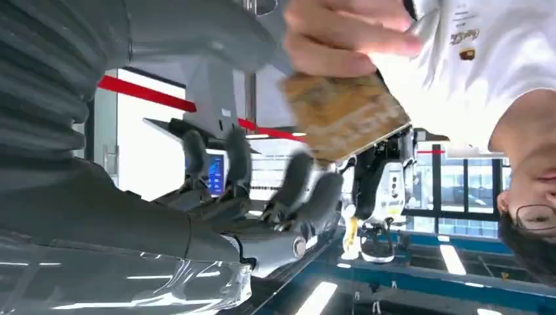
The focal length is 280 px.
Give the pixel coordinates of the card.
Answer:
(341, 118)

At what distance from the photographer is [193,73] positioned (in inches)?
49.26

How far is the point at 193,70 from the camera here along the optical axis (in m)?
1.25

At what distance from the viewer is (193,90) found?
125.6 cm

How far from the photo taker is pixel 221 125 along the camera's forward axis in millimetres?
1247

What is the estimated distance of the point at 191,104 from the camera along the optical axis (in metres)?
1.26
